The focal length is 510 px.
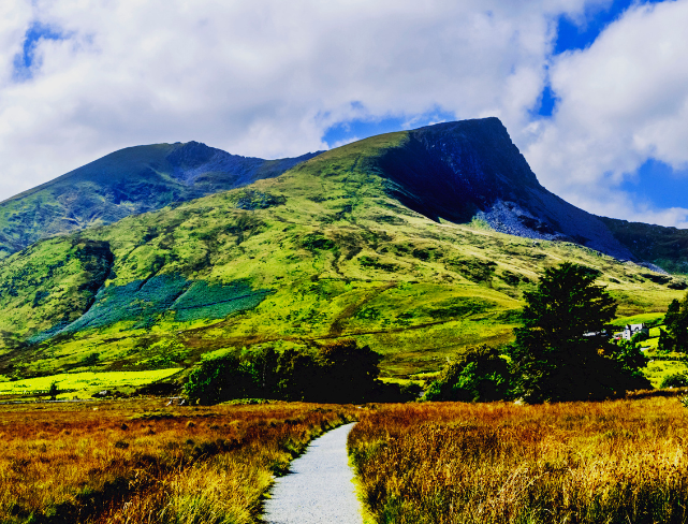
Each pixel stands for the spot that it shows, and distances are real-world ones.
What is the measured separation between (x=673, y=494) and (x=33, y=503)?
415 inches

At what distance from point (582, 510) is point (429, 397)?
2435 inches

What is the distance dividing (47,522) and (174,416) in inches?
1468

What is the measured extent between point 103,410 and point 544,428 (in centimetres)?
5918

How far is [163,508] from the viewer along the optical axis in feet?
22.2

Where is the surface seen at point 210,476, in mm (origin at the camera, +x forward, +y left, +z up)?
(10189, 2653, -4291)

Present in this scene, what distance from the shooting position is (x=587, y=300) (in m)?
32.3

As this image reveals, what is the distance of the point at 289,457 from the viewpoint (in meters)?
18.9

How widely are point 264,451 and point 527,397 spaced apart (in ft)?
70.3

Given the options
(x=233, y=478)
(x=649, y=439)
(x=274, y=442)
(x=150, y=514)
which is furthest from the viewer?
(x=274, y=442)

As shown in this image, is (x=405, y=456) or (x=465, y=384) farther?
(x=465, y=384)

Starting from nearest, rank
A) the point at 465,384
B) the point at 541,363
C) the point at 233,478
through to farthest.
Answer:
the point at 233,478 < the point at 541,363 < the point at 465,384

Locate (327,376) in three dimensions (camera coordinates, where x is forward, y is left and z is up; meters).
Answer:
(79.25, 2.47, -17.93)

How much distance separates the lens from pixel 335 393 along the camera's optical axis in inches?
3107

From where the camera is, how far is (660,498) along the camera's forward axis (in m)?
7.14

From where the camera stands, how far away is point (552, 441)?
1154 centimetres

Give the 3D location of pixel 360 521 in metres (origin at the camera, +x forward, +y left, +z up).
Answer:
(9.95, -0.32, -5.10)

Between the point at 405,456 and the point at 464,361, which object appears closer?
the point at 405,456

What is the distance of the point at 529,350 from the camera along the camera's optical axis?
33122 millimetres

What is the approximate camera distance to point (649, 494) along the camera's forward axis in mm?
7256

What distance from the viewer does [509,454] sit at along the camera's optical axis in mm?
10627

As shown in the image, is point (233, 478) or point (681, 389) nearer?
point (233, 478)

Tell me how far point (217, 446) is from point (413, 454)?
9603 millimetres
